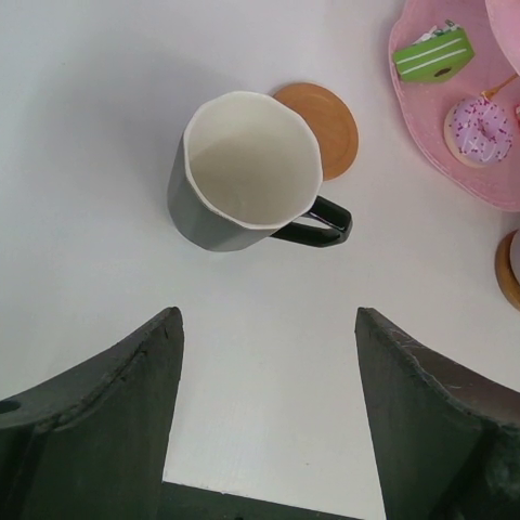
Input: With the picture turned half a revolution, where would the sprinkled doughnut lie relative to the gripper, right or left?
Output: Left
Input: Should the operator aim the camera further right or left to frame the sprinkled doughnut in the middle?
Output: Right
